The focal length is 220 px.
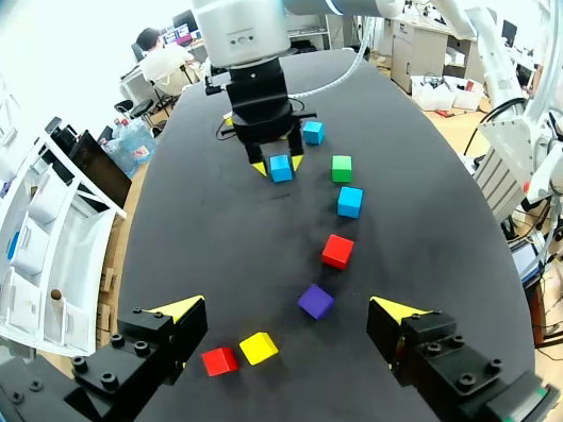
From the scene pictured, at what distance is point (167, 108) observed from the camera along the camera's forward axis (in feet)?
7.785

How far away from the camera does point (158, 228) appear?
1.236ft

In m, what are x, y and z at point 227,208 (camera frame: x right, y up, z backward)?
(-0.090, 0.004, -0.366)

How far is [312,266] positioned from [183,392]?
10.31 inches

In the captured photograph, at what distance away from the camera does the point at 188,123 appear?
1.862ft

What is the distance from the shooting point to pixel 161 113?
2463 millimetres

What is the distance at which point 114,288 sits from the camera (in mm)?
1185

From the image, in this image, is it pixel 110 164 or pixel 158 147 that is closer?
pixel 158 147

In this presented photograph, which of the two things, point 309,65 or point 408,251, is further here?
point 309,65

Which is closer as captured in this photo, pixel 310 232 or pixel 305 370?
pixel 305 370

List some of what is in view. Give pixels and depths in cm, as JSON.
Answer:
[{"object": "blue cube", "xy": [349, 202], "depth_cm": 29.2}, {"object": "purple cube", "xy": [315, 301], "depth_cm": 23.2}, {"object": "red cube", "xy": [337, 251], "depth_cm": 26.0}, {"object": "yellow cube", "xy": [258, 348], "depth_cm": 21.4}, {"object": "green cube", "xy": [341, 167], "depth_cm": 32.8}]

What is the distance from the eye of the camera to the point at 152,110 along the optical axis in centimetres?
242.5

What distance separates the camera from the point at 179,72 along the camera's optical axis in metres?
1.651

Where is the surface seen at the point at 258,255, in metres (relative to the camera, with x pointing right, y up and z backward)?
(-0.033, -0.062, -0.308)

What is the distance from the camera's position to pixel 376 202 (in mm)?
317

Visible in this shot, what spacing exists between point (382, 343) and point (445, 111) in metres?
2.279

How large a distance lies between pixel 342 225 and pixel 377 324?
0.225 meters

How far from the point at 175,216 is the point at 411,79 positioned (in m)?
2.150
